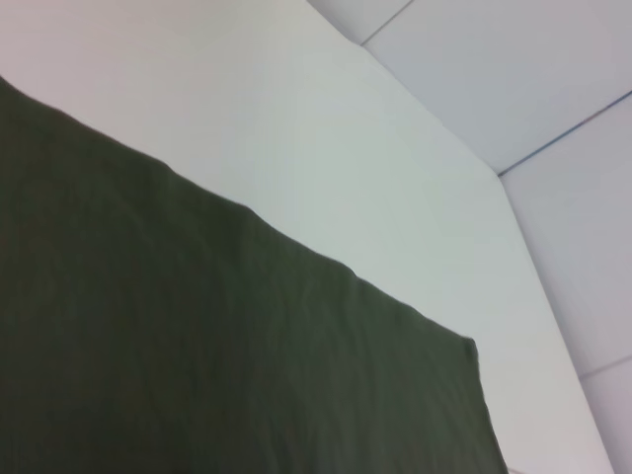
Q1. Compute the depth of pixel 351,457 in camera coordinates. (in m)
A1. 0.391 m.

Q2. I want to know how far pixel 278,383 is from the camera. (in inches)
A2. 14.8 in.

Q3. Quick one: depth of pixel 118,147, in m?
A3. 0.377 m.

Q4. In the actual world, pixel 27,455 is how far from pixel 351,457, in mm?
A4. 210 mm.

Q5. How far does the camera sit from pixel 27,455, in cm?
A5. 24.4 cm.

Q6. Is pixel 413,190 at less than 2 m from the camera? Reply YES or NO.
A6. YES.

